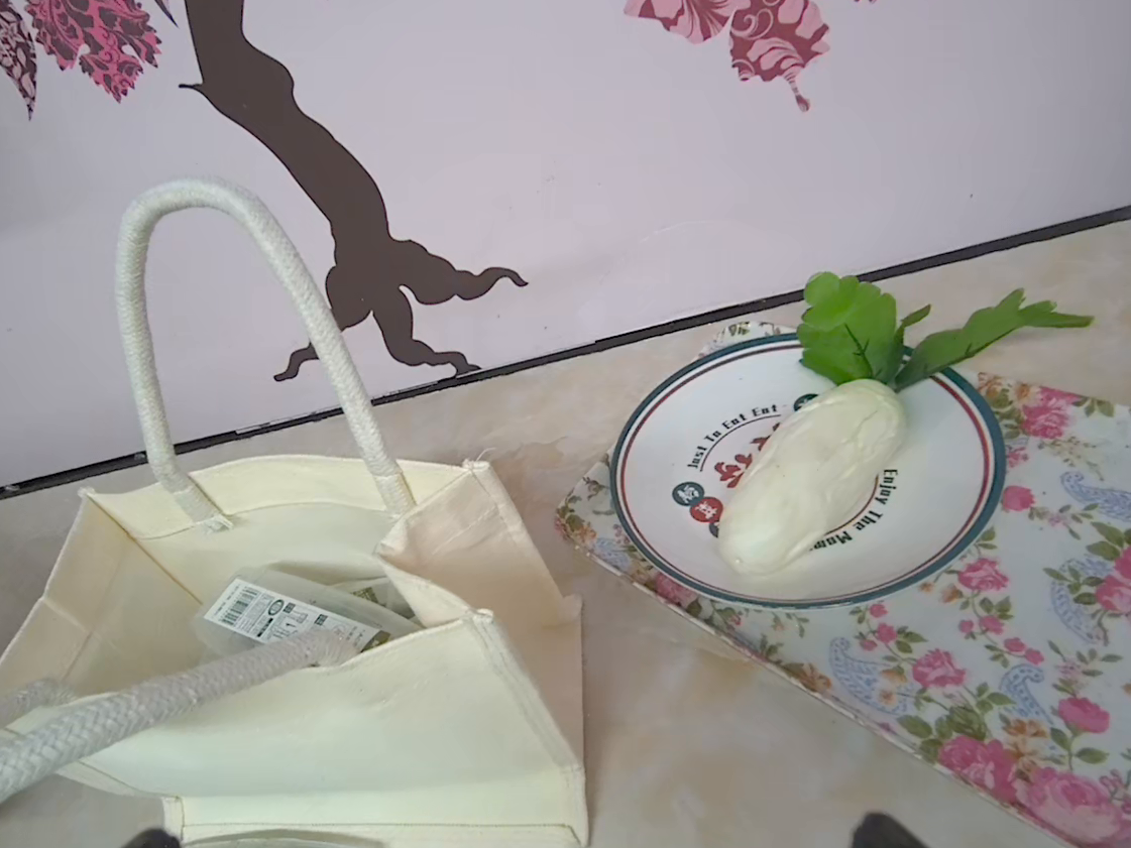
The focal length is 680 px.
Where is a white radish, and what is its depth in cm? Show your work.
Position in the image: (806, 482)
Edge pixels: (718, 545), (901, 403)
Size in pixels = sqrt((901 - 718)**2 + (545 - 403)**2) = 232 px
True size ~ 12.0 cm
Depth = focal length * true size / size in pixels = 680 * 12.0 / 232 = 35.2 cm
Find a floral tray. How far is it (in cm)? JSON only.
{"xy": [1061, 667], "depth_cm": 28.9}
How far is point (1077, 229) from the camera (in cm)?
49.1
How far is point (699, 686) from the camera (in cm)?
33.7
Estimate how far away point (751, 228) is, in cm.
52.5
